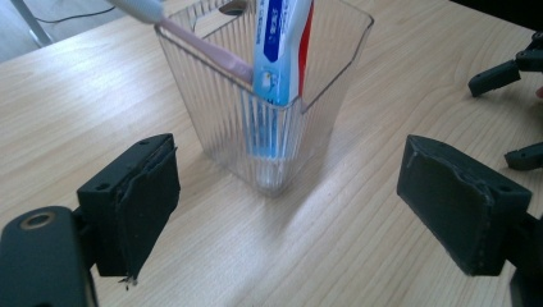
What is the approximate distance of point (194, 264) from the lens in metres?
0.19

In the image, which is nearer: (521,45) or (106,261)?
(106,261)

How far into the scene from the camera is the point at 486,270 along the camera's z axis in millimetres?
71

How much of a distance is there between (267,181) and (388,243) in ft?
0.33

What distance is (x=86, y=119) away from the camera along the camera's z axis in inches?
10.41

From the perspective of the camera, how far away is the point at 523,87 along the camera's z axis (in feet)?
1.00

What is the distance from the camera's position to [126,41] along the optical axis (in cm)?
34.1

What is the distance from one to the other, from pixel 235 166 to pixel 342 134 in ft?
0.35

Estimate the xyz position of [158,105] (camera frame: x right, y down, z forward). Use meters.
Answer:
(-0.113, -0.048, 0.277)

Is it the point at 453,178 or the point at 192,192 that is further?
the point at 192,192

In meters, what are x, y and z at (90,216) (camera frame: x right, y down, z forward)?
(-0.043, 0.015, 0.066)

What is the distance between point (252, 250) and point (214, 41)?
150mm

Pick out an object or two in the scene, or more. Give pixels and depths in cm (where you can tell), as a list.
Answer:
- pink-handled toothbrush (192, 39): 16.8 cm
- clear ribbed plastic cup (269, 109)

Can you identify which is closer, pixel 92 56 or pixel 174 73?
pixel 174 73

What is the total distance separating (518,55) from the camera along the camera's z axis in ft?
0.87

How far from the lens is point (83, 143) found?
24.8cm

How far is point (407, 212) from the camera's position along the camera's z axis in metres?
0.21

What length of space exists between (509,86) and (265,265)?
12.95 inches
